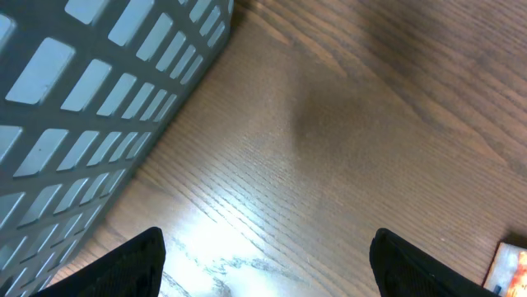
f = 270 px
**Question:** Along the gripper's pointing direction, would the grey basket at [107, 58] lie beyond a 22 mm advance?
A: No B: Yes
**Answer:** B

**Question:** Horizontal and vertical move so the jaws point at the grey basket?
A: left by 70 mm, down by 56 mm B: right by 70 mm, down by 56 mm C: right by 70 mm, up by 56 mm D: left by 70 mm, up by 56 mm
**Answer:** D

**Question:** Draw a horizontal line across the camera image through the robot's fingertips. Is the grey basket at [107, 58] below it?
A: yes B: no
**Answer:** B

